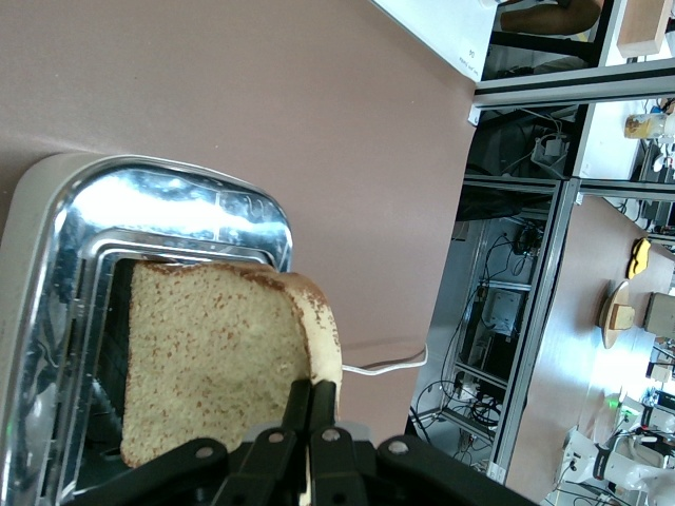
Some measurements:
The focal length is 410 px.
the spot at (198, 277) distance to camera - 7.8 inches
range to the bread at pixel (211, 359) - 7.5 inches
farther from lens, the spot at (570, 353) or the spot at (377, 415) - The spot at (570, 353)
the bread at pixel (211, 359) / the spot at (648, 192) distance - 53.6 inches
